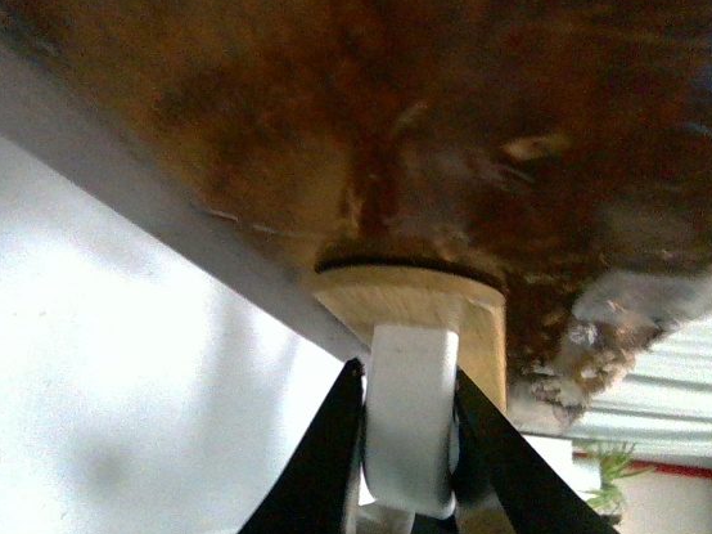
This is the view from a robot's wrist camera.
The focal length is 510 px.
<question>Depth reading at the spot at (490, 268)?</question>
<answer>7.1 centimetres</answer>
<question>What's the z-distance of the spot at (492, 457) from the camera?</question>
<answer>7.4 centimetres</answer>
<question>Please report the distance between the lens and the spot at (310, 119).</question>
<answer>5.2 centimetres</answer>
<question>Please compute the straight-line distance between the spot at (410, 371) and the spot at (34, 381).</question>
<answer>16.3 centimetres</answer>
<question>How far away from the viewer does the spot at (34, 381) sit?</question>
<answer>18.5 centimetres</answer>
<question>The spot at (410, 371) — depth?</question>
<answer>8.7 centimetres</answer>
<question>Measure the straight-line distance from the spot at (73, 447) to the spot at (310, 119).</question>
<answer>20.7 centimetres</answer>
